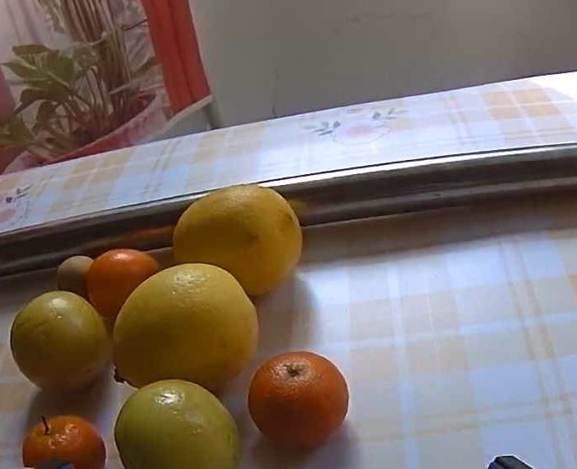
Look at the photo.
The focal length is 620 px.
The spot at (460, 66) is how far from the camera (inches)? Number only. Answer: 55.8
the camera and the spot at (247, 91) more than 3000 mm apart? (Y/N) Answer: N
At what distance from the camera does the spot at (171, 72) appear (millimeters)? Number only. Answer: 1170
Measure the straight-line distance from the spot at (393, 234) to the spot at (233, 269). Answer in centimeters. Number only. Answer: 9.1
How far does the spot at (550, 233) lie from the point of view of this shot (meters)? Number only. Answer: 0.298
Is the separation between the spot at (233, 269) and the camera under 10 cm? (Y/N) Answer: N
